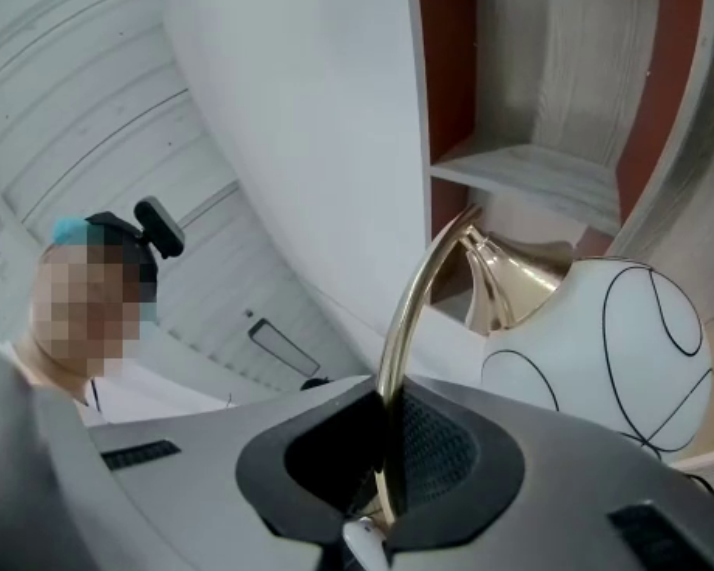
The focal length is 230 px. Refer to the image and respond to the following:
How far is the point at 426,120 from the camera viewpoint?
19.4cm

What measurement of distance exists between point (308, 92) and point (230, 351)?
2364 mm

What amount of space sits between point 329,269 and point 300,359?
1492 mm

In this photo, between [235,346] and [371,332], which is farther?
[235,346]

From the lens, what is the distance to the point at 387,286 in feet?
3.15

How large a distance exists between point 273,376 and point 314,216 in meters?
2.44

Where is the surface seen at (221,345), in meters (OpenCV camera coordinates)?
(-1.277, 0.574, 2.117)

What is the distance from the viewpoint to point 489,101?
224mm

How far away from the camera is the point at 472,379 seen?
111.7cm

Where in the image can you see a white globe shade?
[615, 340]

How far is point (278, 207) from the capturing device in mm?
1248

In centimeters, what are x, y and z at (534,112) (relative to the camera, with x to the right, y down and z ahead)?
(21.7, -21.5, 19.2)

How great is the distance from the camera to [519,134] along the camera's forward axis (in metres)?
0.23

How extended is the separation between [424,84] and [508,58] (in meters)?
0.14

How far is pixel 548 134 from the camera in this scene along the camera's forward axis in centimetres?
19.8

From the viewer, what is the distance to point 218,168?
4.457ft

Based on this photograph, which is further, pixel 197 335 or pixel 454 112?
pixel 197 335

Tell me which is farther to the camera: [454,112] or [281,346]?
[281,346]
